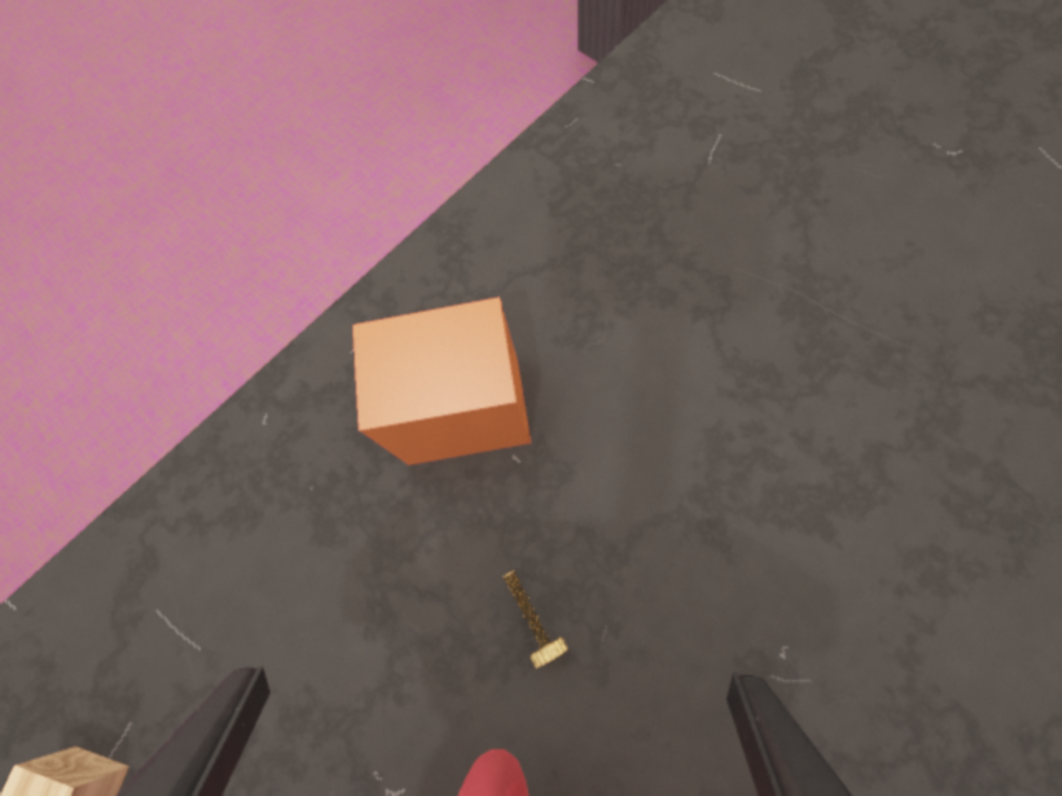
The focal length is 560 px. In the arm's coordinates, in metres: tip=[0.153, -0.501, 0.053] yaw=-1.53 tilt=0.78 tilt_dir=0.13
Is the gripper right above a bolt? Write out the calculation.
Bolt: pixel (535, 624)
Where the gripper would land if lowered straight down: (532, 643)
Error right in the image ~ 0.001 m
Error up in the image ~ 0.006 m
Image right, in the arm's axes = (cos(yaw), sin(yaw)) = (cos(-1.53), sin(-1.53)) = (0.041, -0.999)
Image up, in the arm's axes = (-sin(yaw), cos(yaw)) = (0.999, 0.041)
Move = error right * image right + error up * image up = 0.001 * (0.041, -0.999) + 0.006 * (0.999, 0.041) = (0.006, -0.001) m
Target = tip + move = (0.153, -0.501) + (0.006, -0.001) = (0.159, -0.502) m
Length of the move = sqrt(0.006**2 + (-0.001)**2) = 0.006 m
Lined up (within 0.02 m)? 0.006 < 0.02, so yes
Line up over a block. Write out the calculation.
Block: pixel (440, 383)
Where the gripper would land if lowered straight down: (532, 643)
Error right in the image ~ -0.025 m
Error up in the image ~ 0.076 m
Image right, in the arm's axes = (cos(yaw), sin(yaw)) = (cos(-1.53), sin(-1.53)) = (0.041, -0.999)
Image up, in the arm's axes = (-sin(yaw), cos(yaw)) = (0.999, 0.041)
Move = error right * image right + error up * image up = -0.025 * (0.041, -0.999) + 0.076 * (0.999, 0.041) = (0.075, 0.028) m
Target = tip + move = (0.153, -0.501) + (0.075, 0.028) = (0.228, -0.473) m
Length of the move = sqrt(0.075**2 + 0.028**2) = 0.080 m
Already lined up (within 0.02 m)? 0.080 >= 0.02, so no
